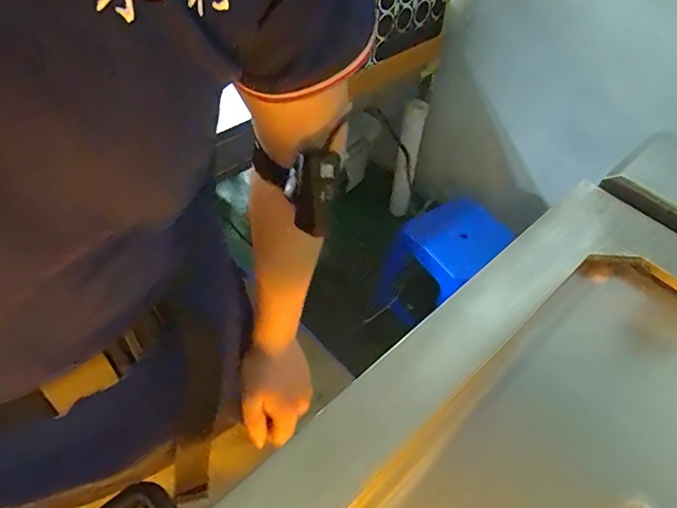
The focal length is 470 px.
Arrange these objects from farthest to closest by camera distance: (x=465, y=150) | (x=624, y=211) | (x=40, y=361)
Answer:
(x=465, y=150) → (x=624, y=211) → (x=40, y=361)

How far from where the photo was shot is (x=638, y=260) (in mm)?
532

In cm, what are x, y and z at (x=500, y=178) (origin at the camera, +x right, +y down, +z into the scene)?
(54.1, -25.0, 153.3)

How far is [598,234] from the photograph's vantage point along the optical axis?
1.793 ft

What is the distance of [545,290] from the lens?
50.8cm

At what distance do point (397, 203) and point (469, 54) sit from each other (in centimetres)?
56.8

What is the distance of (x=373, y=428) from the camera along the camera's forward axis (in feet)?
2.09

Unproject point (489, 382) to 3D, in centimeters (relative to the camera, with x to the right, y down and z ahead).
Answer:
(19.1, 16.3, 58.2)

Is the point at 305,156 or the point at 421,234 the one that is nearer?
the point at 305,156

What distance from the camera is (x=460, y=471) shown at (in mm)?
576

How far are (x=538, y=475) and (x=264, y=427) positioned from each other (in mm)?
316

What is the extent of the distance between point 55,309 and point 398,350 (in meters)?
0.47

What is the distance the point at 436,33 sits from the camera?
1248 millimetres

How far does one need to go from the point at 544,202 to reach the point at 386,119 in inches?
23.17

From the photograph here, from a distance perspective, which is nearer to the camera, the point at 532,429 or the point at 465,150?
the point at 532,429

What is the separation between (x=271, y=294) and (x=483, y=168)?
4.217 feet

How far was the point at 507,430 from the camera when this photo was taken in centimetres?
55.7

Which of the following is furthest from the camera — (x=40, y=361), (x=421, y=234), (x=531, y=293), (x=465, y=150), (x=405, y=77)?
(x=465, y=150)

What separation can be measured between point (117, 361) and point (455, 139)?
5.038 feet

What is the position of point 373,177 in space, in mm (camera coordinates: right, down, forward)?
(139, -298, 1807)

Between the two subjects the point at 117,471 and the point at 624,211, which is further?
the point at 624,211

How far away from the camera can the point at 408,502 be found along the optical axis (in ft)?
1.93

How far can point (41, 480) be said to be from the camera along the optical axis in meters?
0.36
